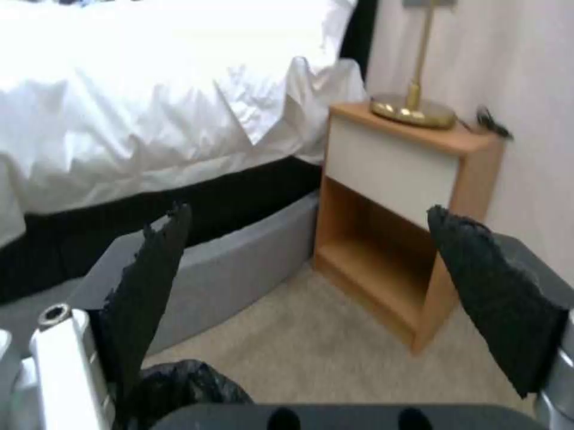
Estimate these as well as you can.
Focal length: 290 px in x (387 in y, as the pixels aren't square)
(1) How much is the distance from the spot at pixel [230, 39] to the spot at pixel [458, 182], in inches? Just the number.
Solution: 22.2
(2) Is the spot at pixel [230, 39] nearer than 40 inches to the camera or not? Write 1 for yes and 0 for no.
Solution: 1
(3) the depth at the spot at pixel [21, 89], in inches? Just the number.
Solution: 17.3
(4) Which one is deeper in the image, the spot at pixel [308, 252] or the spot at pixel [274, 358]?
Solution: spot at pixel [308, 252]
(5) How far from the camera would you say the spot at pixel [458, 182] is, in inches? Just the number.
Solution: 25.2
